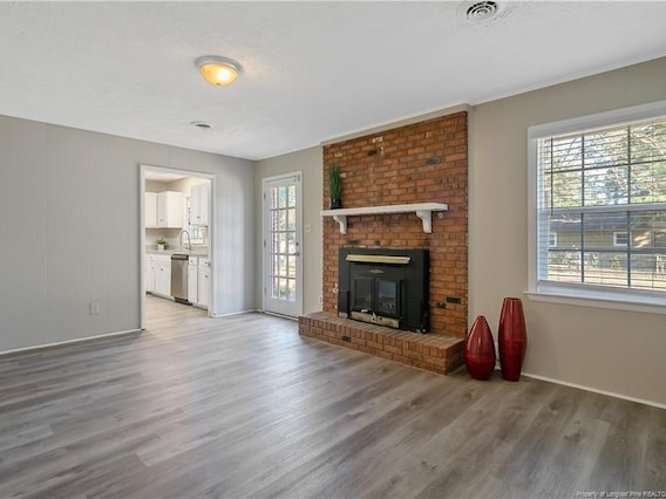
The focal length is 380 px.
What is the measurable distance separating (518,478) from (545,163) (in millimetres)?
2463

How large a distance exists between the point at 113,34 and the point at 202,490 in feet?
8.66

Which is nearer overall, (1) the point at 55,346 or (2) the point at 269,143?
(1) the point at 55,346

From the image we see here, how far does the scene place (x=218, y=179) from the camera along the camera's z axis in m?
5.71

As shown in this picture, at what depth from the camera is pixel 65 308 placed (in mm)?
4239

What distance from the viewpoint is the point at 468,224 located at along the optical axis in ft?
12.1

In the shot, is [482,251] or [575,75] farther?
[482,251]

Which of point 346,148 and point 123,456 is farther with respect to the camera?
point 346,148

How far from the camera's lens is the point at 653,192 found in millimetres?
2755

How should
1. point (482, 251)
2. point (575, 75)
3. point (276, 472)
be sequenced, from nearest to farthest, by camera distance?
point (276, 472) → point (575, 75) → point (482, 251)

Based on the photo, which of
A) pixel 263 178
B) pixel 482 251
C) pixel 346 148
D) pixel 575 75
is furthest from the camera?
pixel 263 178

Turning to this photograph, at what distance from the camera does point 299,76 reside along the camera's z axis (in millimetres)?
2998

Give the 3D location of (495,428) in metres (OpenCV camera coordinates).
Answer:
(1.02, 1.12, 2.41)

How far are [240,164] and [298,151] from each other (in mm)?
1100

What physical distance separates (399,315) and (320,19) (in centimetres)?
285

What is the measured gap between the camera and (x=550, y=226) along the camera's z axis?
323 cm

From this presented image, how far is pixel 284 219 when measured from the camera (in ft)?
18.8

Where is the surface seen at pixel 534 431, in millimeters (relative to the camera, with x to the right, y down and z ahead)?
(1239, 1124, 2370)

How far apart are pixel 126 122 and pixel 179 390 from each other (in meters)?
2.93

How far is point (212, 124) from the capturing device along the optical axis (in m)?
4.22

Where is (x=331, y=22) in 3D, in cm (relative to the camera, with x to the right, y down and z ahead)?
(-1, -134, 225)

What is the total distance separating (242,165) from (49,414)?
168 inches

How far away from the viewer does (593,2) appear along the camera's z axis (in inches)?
83.5
